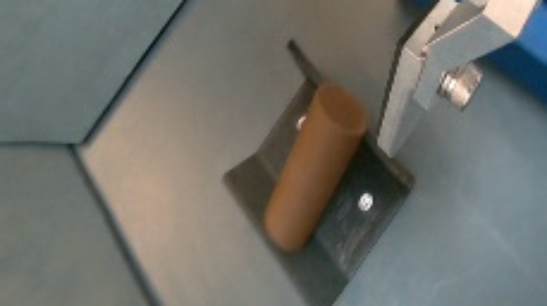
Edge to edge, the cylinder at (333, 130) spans 3.9 centimetres.
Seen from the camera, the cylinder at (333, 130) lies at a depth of 24.6 centimetres.
